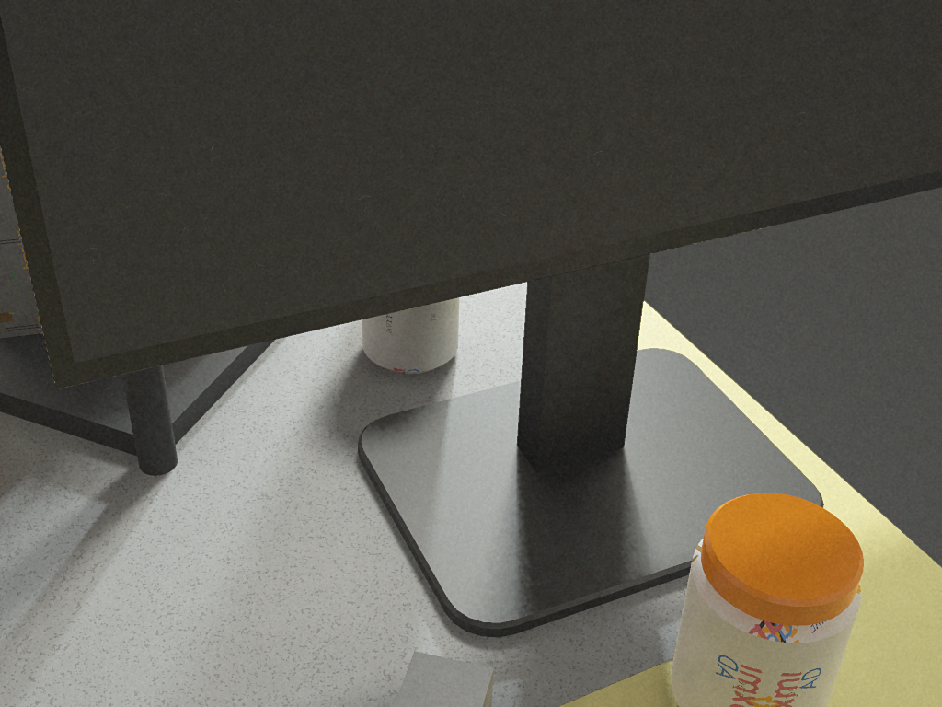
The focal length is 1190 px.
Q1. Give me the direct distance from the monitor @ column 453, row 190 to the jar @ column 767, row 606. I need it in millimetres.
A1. roughly 214 mm

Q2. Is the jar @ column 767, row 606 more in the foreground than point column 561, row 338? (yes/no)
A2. yes

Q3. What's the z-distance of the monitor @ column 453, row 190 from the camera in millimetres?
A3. roughly 511 mm

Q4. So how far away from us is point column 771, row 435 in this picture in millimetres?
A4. roughly 699 mm

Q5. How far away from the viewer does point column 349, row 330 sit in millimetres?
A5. roughly 772 mm

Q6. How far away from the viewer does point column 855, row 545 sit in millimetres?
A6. roughly 491 mm

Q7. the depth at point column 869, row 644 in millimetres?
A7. roughly 575 mm

